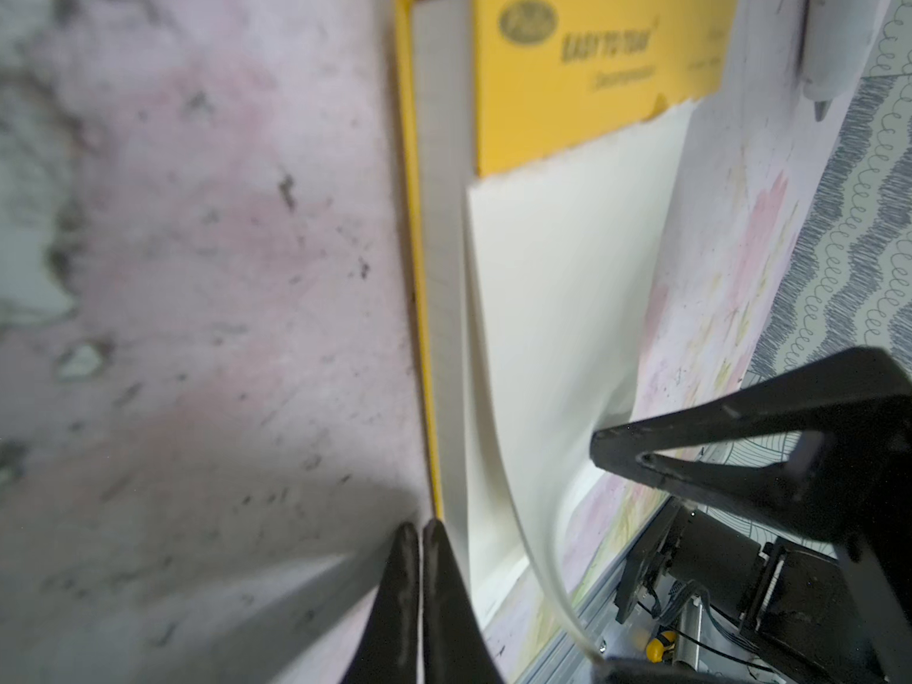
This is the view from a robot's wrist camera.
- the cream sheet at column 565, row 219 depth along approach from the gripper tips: 0.014 m
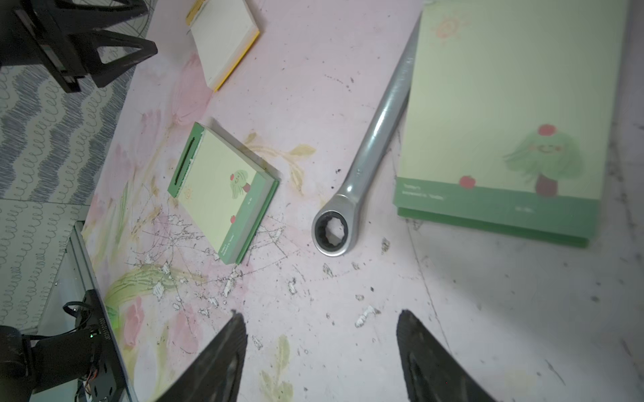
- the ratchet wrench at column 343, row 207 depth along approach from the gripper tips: 0.085 m
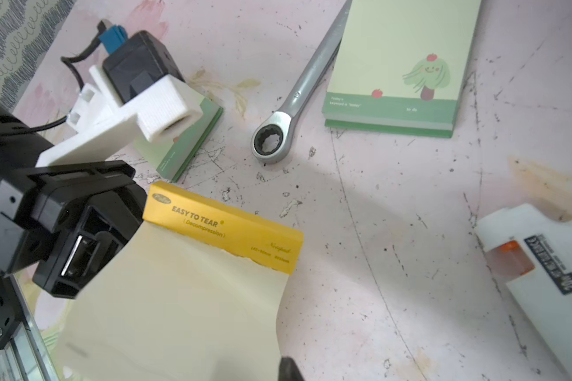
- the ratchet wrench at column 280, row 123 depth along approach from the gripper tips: 0.205 m
